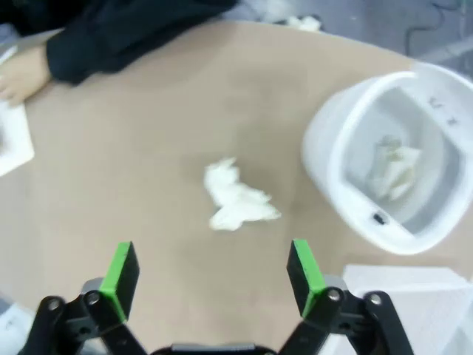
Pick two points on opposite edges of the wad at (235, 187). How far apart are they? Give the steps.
Real size ≈ 7.7 cm
Opposite edges: (228, 158), (245, 221)
Size in pixels = √((245 - 228)² + (221 - 158)²) = 65 px
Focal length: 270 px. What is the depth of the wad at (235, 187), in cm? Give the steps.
Distance from the camera = focal length · real size / size in pixels = 270 · 7.7 / 65 = 32.0 cm
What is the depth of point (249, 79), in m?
0.298
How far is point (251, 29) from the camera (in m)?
0.284
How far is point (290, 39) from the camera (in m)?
0.283
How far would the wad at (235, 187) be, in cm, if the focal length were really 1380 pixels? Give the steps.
Distance from the camera = focal length · real size / size in pixels = 1380 · 7.7 / 65 = 163.5 cm
